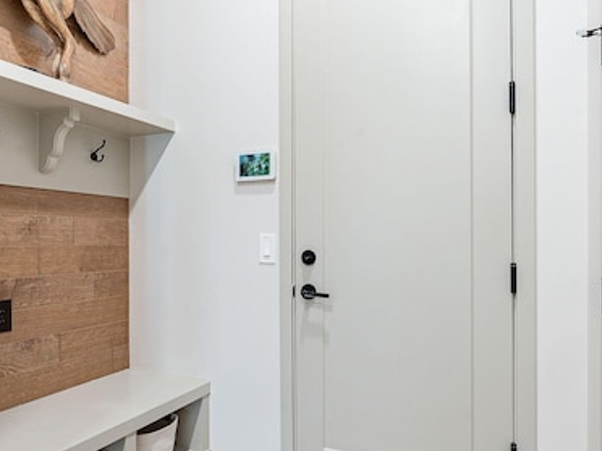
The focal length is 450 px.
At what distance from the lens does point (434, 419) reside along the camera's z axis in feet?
5.52

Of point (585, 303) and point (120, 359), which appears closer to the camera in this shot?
point (585, 303)

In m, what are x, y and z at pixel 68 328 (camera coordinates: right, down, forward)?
(-1.04, 0.46, 2.00)

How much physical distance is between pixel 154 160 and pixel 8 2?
0.84 m

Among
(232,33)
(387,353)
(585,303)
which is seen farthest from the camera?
(232,33)

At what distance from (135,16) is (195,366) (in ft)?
5.88

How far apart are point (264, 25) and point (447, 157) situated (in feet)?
3.29

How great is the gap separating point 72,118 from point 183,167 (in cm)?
53

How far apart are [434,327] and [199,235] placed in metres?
1.12

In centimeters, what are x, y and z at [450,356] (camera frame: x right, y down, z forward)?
(55, 48, 166)

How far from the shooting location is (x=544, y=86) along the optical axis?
1.55 m

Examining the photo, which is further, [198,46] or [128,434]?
[198,46]

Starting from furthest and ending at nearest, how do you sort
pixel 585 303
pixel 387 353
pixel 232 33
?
pixel 232 33 → pixel 387 353 → pixel 585 303

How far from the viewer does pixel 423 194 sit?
5.64ft

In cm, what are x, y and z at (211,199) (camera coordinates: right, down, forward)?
(-42, -12, 211)

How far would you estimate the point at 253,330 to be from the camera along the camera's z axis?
2005 mm

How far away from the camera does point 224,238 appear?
208cm

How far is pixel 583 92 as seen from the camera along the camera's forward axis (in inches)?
59.2

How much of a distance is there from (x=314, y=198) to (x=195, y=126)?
0.71 m

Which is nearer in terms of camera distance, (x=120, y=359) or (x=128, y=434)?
(x=128, y=434)

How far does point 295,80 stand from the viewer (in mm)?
1944

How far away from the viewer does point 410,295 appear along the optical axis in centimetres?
173

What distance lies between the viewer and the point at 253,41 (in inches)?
80.3
